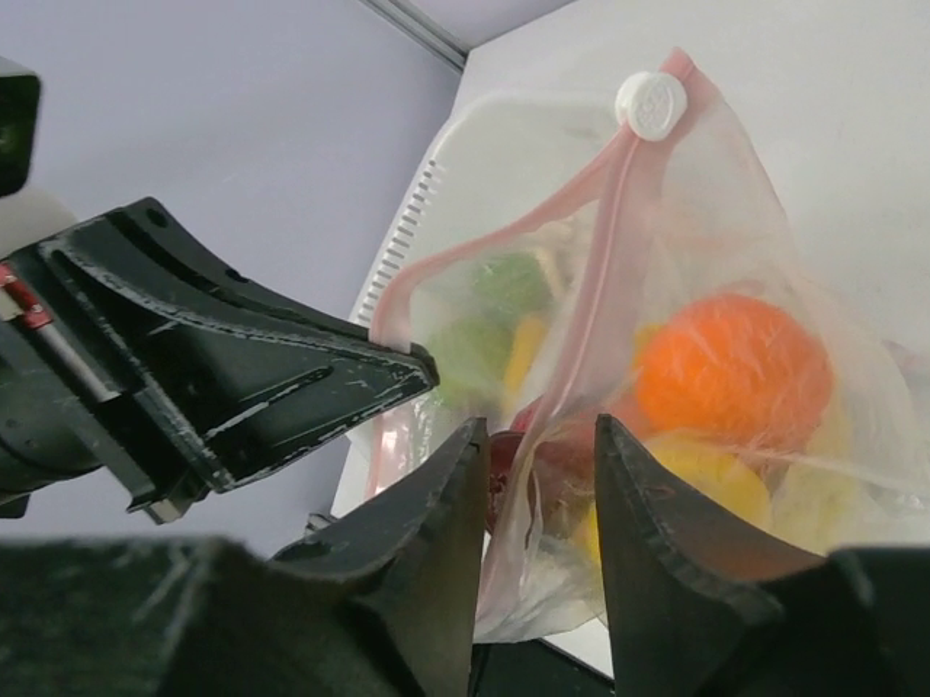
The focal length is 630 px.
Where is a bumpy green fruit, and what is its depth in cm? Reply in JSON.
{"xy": [470, 344], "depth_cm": 24.4}
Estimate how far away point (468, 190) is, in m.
0.636
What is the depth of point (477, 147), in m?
0.605
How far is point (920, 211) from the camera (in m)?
0.426
